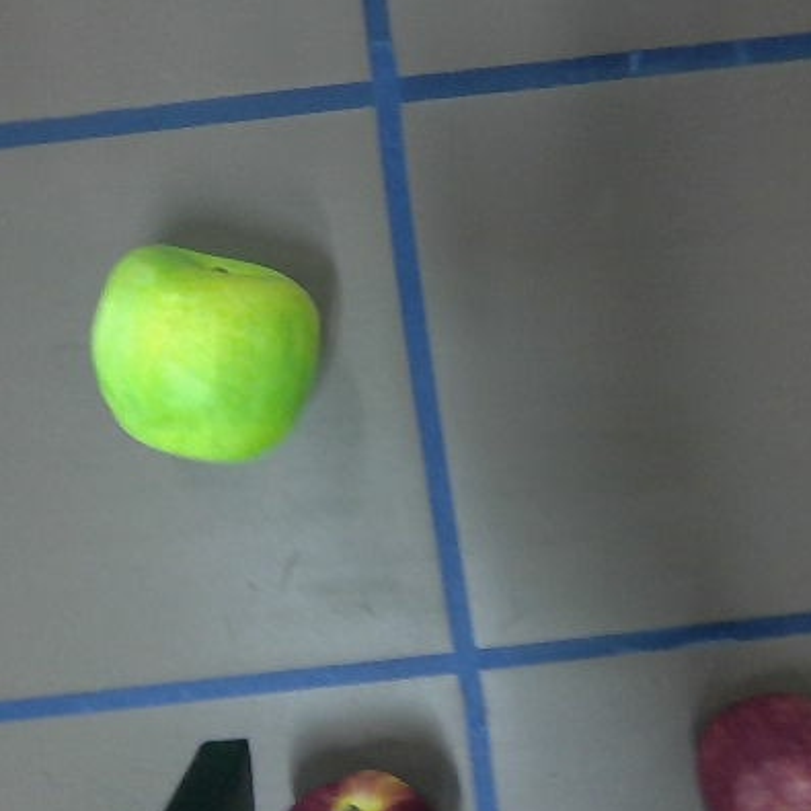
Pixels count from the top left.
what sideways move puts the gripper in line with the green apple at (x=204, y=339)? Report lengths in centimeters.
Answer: left 10.2
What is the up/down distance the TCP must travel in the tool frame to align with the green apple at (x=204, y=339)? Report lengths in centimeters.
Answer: up 6.4
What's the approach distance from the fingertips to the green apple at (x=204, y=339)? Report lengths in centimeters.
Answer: 17.2
